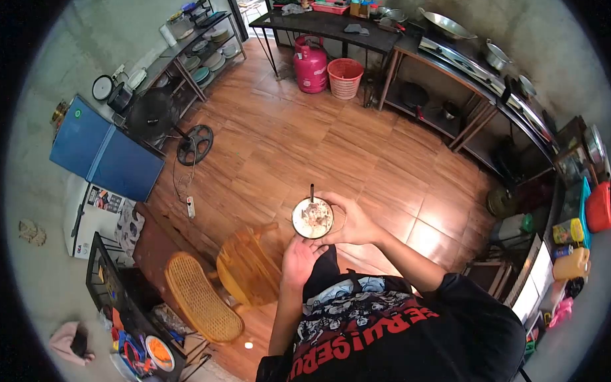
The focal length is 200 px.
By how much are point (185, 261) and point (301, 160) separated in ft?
3.945

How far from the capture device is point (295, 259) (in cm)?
46.1

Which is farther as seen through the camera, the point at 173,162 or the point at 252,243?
the point at 173,162

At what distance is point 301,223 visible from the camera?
376 millimetres

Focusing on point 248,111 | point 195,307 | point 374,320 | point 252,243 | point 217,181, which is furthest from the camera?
point 248,111

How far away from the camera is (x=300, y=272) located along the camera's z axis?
46.1 cm

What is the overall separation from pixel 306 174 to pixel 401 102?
109.8 centimetres

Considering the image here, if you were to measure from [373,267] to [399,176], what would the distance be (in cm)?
76.3

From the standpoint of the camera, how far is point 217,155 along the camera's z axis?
1831mm

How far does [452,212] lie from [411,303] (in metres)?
1.558

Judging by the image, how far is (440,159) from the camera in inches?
60.57

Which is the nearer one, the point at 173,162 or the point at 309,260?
the point at 309,260

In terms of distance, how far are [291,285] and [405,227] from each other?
1314 mm

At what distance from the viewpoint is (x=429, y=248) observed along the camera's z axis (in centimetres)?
136.7

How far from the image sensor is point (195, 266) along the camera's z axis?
87.0 centimetres

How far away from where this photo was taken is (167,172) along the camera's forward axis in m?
1.838

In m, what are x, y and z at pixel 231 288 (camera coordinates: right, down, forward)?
(-0.425, 0.544, 1.001)

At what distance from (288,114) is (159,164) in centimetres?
146.4

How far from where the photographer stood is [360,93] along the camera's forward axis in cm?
175.2

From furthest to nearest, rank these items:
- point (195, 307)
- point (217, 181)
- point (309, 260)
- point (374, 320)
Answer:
point (217, 181)
point (195, 307)
point (309, 260)
point (374, 320)

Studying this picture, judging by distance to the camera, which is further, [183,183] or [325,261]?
[183,183]

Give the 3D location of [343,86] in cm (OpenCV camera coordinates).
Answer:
(32.3, -91.7, 159.2)

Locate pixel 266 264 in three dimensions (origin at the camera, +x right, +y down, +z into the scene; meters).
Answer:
(-0.222, 0.403, 1.063)
